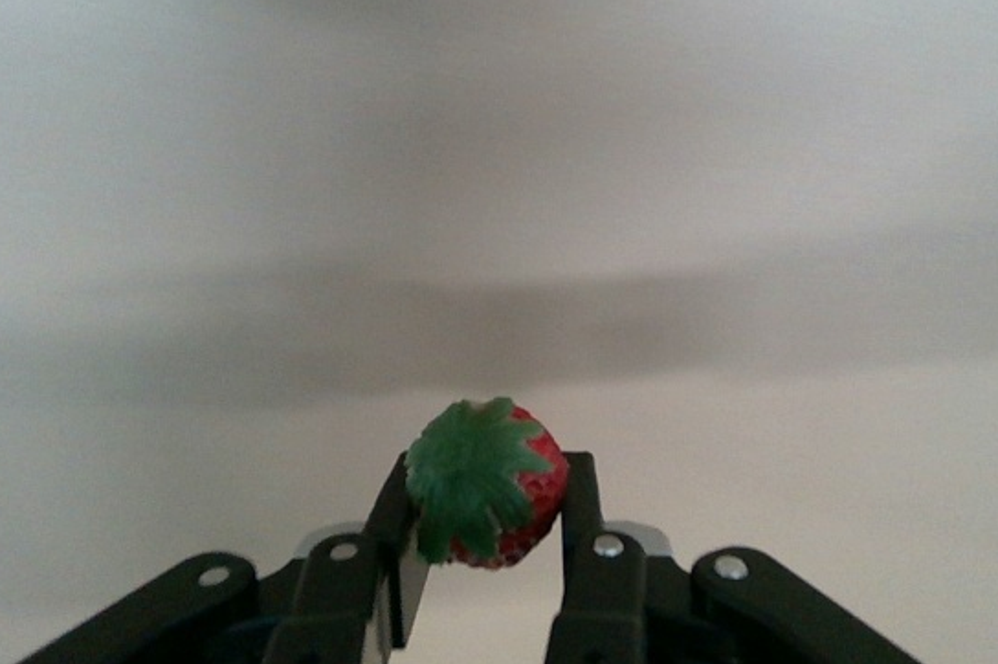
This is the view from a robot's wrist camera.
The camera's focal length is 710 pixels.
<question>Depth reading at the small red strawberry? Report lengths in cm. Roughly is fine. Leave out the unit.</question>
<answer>14</answer>
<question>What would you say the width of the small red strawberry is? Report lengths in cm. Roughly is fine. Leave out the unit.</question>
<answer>3</answer>
